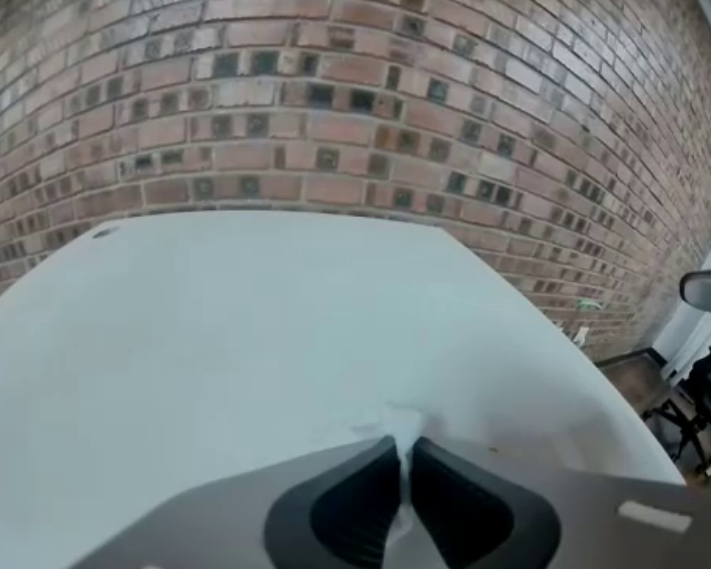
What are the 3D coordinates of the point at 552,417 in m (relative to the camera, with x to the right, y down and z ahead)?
(0.134, 0.089, 0.110)

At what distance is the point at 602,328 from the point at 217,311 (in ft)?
5.43

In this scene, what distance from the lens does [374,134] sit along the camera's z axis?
44.5 cm

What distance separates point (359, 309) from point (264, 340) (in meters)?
0.08

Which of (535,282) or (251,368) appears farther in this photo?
(535,282)

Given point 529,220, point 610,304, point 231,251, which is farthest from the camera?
point 610,304

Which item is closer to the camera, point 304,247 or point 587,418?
point 587,418

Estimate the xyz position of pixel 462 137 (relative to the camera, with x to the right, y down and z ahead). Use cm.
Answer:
(21.8, -33.2, 45.1)

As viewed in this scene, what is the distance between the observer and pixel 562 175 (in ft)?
1.60

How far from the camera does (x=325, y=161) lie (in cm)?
46.5

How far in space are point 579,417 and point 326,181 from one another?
0.54 m

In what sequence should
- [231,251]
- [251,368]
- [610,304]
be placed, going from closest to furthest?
[251,368] → [231,251] → [610,304]

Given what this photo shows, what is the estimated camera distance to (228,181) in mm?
461

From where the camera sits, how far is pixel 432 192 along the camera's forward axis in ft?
1.67

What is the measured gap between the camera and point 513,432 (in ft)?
0.34

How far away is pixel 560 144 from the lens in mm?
446

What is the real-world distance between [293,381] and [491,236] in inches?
24.59

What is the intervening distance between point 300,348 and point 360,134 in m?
0.45

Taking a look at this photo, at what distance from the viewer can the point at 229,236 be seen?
1.145 feet

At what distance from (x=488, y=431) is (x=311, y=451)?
0.339 ft

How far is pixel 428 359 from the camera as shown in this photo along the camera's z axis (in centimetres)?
15.8

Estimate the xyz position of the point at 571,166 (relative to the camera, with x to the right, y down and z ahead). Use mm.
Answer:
(580, -368, 472)

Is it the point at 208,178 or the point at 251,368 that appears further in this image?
the point at 208,178
